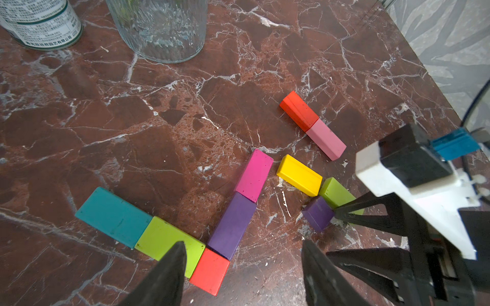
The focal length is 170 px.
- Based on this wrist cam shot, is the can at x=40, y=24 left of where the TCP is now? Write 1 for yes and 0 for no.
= 1
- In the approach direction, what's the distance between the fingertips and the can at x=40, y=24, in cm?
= 16.5
